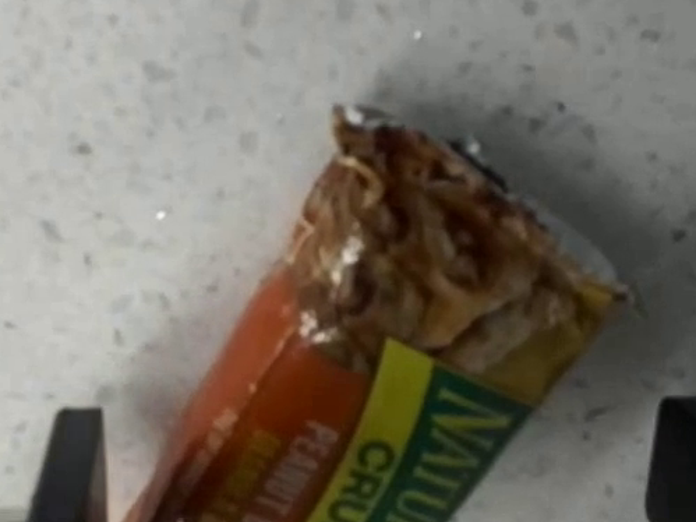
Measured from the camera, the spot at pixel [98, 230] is 156 millimeters away.
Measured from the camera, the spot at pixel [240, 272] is 161 millimeters away.
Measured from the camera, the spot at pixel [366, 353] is 141 millimeters away.
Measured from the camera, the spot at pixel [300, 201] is 158 millimeters away.
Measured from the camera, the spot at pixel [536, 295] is 144 millimeters away.
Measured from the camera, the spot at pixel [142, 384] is 167 millimeters away.
